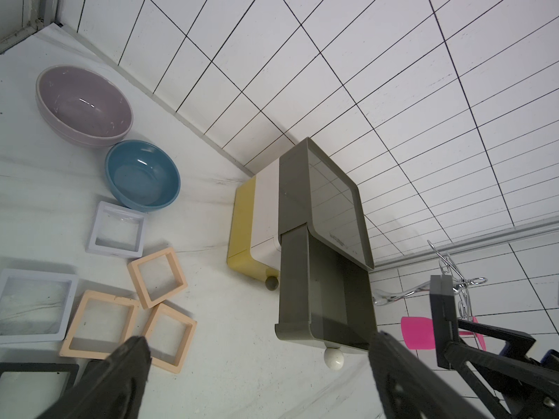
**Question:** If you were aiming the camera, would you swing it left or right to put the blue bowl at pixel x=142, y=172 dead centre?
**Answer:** left

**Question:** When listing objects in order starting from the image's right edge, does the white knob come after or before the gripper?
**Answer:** before

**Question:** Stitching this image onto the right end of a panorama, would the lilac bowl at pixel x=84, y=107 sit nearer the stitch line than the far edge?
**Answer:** yes

